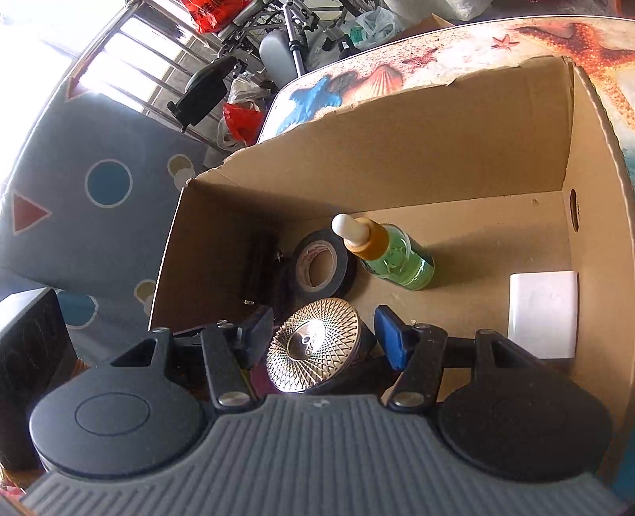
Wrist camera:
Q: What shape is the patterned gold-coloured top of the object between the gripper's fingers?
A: Round, like a disc
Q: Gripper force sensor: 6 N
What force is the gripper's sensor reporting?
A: The gripper's force sensor is reporting 6 N.
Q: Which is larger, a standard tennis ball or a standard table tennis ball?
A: A standard tennis ball is larger than a table tennis ball.
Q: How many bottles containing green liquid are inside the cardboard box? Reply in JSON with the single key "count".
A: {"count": 1}
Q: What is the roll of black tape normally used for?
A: It is normally used for wrapping and insulating electrical wires.
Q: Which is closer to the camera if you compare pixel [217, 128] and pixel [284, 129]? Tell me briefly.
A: Looks like pixel [284, 129].
